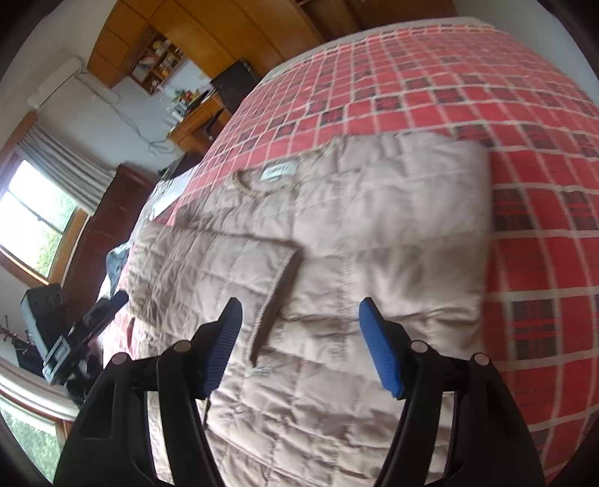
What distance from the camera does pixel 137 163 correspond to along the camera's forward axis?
209.5cm

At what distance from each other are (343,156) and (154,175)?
9.339 feet

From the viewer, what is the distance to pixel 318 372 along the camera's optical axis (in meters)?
0.147

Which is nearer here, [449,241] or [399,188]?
[449,241]

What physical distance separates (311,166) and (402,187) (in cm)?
13.5

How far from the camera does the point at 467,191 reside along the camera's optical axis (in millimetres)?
139

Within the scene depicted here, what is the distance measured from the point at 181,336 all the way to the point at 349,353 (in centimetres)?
21.3

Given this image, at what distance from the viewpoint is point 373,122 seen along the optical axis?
25.8 centimetres

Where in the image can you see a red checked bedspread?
(487, 94)

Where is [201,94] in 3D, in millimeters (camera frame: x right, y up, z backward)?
(-1169, 1784, -2129)

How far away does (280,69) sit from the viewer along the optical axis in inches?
27.61

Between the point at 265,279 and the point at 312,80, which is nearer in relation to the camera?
the point at 265,279

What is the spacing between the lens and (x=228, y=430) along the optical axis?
0.147m

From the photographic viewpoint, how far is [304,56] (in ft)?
2.073

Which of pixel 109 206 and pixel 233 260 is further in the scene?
pixel 109 206

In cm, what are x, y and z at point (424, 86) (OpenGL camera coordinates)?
(18.5, 23.3, -24.2)

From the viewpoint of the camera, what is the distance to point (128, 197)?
195.4 cm

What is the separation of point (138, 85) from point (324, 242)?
3.461m
